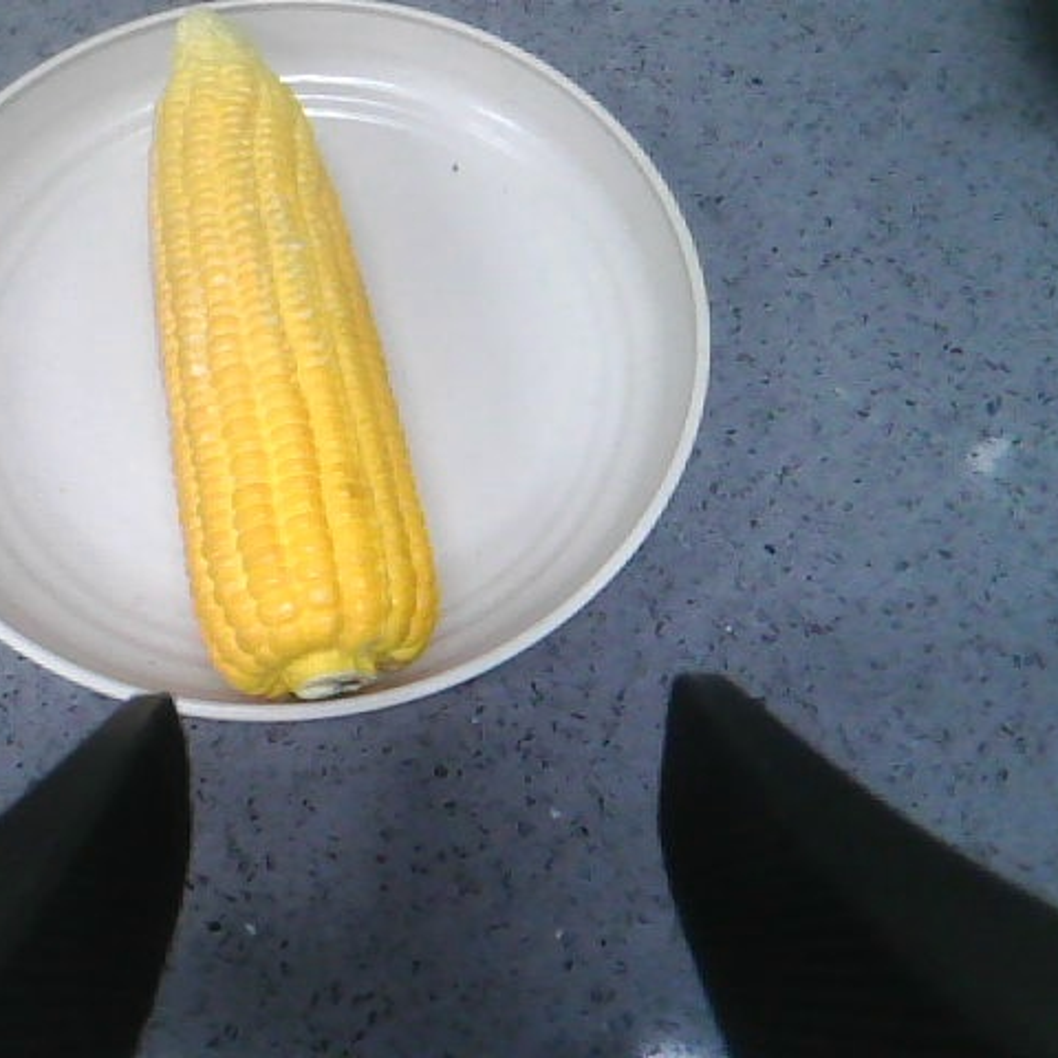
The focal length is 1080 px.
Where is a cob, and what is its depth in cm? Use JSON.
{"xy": [311, 578], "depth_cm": 19.9}
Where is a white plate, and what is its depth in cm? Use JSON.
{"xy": [527, 254], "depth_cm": 28.5}
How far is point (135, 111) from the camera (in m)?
0.29
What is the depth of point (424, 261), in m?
0.28
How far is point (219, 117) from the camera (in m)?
0.25
